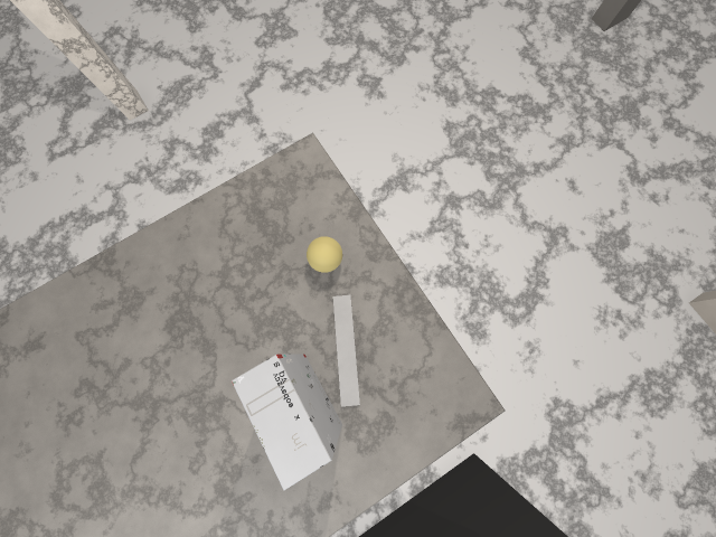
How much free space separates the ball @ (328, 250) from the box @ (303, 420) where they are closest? 5.0 inches
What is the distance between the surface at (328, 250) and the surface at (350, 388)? 8.3 inches
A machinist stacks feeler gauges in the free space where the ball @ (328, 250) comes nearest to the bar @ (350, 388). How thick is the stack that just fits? 1.6 inches
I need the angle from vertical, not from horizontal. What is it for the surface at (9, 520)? 90 deg
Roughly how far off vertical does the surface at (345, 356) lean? 90 deg
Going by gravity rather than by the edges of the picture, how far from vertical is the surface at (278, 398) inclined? 90 deg
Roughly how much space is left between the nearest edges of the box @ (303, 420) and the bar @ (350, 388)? 0.4 inches
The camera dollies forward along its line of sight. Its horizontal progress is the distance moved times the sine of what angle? 14 deg
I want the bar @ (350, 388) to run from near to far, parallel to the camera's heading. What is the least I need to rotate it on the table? 2 deg
